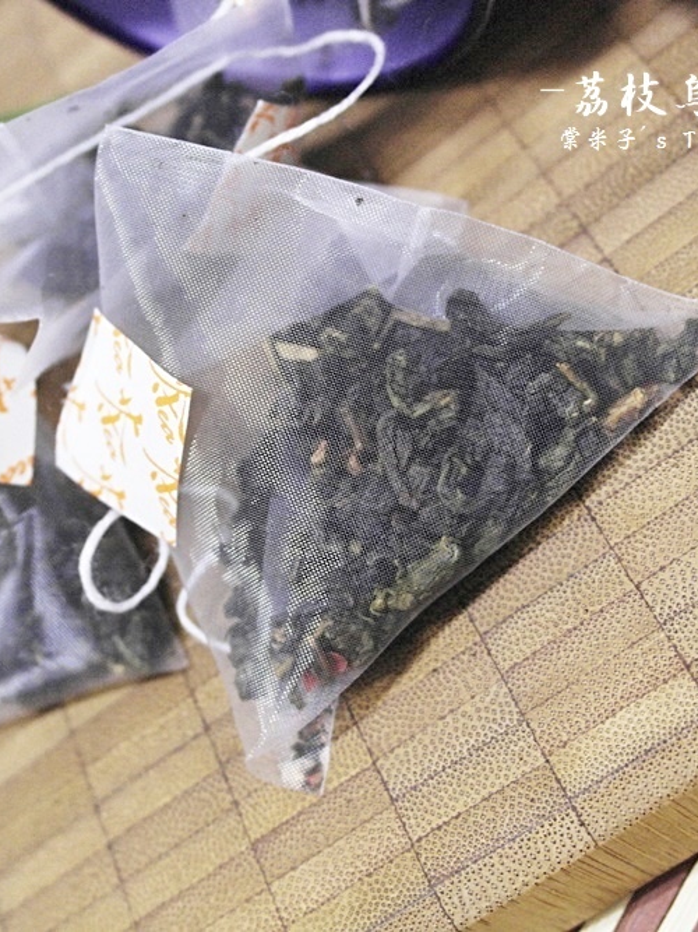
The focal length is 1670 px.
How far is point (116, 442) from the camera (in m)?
0.200
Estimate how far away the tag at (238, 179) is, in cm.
21.8
